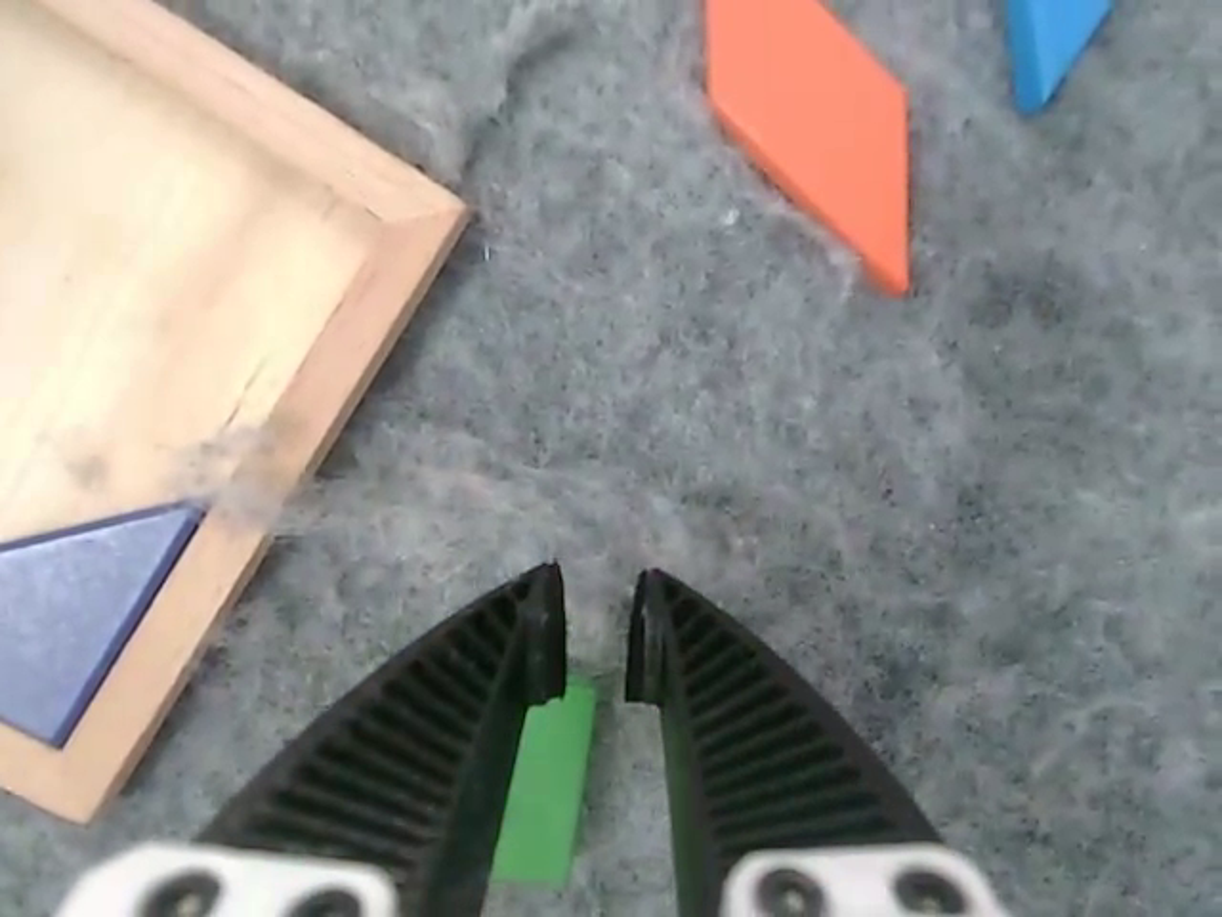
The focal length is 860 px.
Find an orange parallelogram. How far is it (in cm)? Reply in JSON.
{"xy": [812, 115], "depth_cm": 15.3}
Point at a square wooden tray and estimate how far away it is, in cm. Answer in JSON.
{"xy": [382, 268], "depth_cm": 14.6}
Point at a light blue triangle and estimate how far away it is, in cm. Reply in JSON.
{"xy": [1051, 39], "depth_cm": 15.8}
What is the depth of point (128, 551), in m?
0.144
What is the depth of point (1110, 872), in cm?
17.2
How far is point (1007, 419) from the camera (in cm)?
16.6
